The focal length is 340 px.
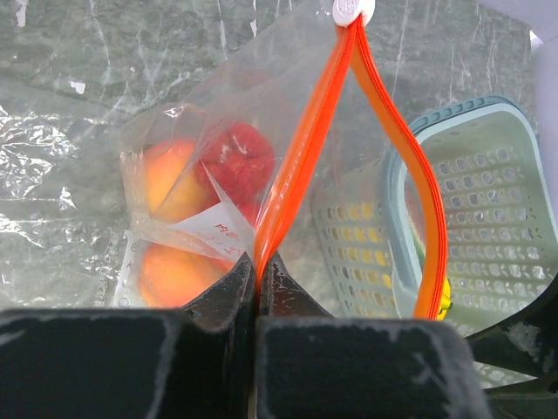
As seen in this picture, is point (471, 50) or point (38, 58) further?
point (471, 50)

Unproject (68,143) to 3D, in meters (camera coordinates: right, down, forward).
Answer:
(-0.191, -0.062, 0.308)

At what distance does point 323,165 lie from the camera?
0.431 m

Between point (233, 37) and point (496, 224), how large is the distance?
384mm

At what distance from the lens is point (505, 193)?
0.390 m

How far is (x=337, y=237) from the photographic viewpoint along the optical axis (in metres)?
0.397

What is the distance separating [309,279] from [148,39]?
31.5 centimetres

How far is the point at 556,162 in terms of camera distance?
680mm

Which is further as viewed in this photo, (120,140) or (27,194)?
(120,140)

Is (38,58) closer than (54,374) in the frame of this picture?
No

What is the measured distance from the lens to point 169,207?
31.8 centimetres

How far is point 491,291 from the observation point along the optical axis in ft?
1.436

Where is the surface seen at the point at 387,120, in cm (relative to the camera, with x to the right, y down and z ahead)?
(5.1, -4.3, 16.0)

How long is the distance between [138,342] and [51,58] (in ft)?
1.212

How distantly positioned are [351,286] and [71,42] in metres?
0.383

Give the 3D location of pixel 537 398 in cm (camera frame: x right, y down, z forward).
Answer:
(16.8, 12.1, 21.9)

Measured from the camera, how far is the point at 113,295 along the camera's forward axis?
1.031ft

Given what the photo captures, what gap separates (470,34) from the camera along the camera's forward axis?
1.942 feet

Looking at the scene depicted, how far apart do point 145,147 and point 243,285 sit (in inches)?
11.05

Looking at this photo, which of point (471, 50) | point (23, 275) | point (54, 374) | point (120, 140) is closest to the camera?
point (54, 374)

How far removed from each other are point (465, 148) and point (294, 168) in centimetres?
34.5

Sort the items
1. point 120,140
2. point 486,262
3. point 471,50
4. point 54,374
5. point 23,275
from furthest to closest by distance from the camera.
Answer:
point 471,50 > point 486,262 > point 120,140 > point 23,275 > point 54,374

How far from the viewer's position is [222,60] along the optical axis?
38.3 centimetres
